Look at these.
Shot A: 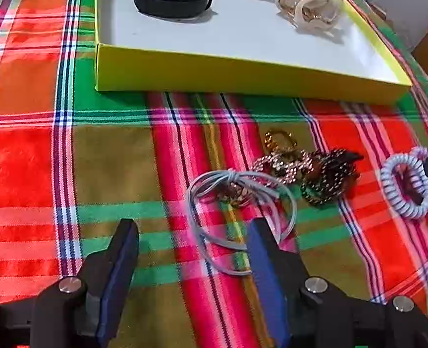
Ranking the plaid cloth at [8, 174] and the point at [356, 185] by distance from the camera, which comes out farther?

The point at [356, 185]

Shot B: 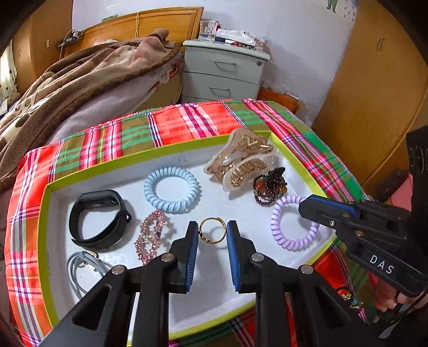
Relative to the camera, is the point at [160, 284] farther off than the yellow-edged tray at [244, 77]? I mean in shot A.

No

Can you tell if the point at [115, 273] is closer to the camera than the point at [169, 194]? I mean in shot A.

Yes

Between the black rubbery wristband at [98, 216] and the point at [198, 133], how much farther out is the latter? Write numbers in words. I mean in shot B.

Three inches

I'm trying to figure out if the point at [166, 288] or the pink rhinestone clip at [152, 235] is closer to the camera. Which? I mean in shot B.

The point at [166, 288]

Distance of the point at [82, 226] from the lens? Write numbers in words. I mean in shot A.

Five inches

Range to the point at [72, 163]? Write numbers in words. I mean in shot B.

Six inches

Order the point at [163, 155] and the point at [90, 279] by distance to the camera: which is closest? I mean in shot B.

The point at [90, 279]

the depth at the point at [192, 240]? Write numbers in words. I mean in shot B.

Four inches

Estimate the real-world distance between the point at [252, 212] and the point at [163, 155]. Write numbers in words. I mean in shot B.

Four inches

